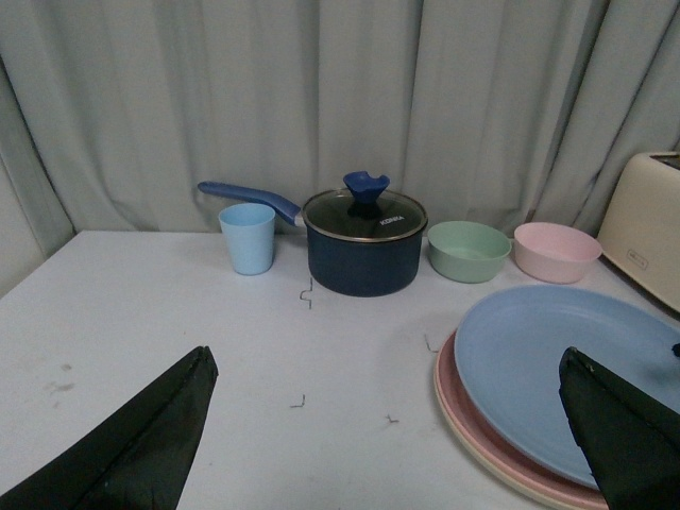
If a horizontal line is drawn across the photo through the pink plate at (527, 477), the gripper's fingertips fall above it.
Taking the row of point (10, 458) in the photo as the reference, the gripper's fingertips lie above it.
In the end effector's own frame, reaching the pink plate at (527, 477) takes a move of 13.2 cm to the right, 22.8 cm down and 11.4 cm forward.
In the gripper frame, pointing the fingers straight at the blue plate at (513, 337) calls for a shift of 18.3 cm to the right and 23.6 cm down.
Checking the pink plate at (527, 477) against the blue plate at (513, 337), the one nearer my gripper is the pink plate.
